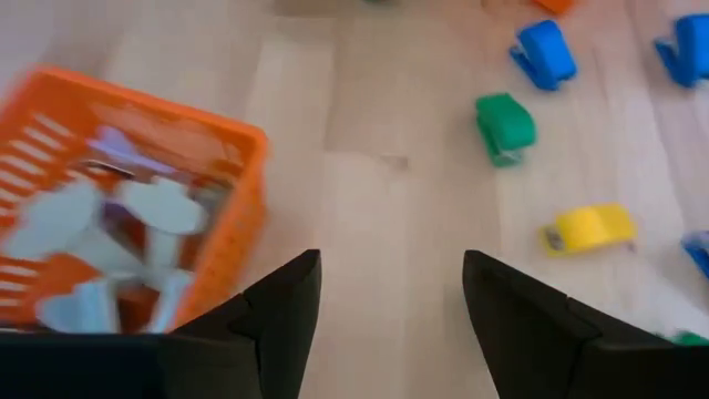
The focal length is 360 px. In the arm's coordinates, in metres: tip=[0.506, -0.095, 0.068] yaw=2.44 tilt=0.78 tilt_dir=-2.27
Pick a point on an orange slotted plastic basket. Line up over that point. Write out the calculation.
Orange slotted plastic basket: pixel (64, 103)
Spot straight below the gripper: (380, 303)
Gap right in the picture ~ -0.142 m
Gap up in the picture ~ 0.080 m
Picture right, in the arm's axes = (cos(yaw), sin(yaw)) = (cos(2.44), sin(2.44)) = (-0.764, 0.645)
Picture up, in the arm's axes = (-sin(yaw), cos(yaw)) = (-0.645, -0.764)
Move = gap right * picture right + gap up * picture up = -0.142 * (-0.764, 0.645) + 0.080 * (-0.645, -0.764) = (0.057, -0.153) m
New position = tip + move = (0.506, -0.095) + (0.057, -0.153) = (0.563, -0.248) m
Distance to move = sqrt(0.057**2 + (-0.153)**2) = 0.163 m
Lined up to begin with (within 0.02 m)? 0.163 >= 0.02, so no
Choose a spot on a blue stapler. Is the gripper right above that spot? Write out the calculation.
Blue stapler: pixel (543, 57)
Spot straight below the gripper: (380, 303)
Gap right in the picture ~ 0.094 m
Gap up in the picture ~ 0.130 m
Picture right, in the arm's axes = (cos(yaw), sin(yaw)) = (cos(2.44), sin(2.44)) = (-0.764, 0.645)
Picture up, in the arm's axes = (-sin(yaw), cos(yaw)) = (-0.645, -0.764)
Move = gap right * picture right + gap up * picture up = 0.094 * (-0.764, 0.645) + 0.130 * (-0.645, -0.764) = (-0.156, -0.039) m
New position = tip + move = (0.506, -0.095) + (-0.156, -0.039) = (0.350, -0.134) m
Distance to move = sqrt((-0.156)**2 + (-0.039)**2) = 0.161 m
Lined up (within 0.02 m)? 0.161 >= 0.02, so no
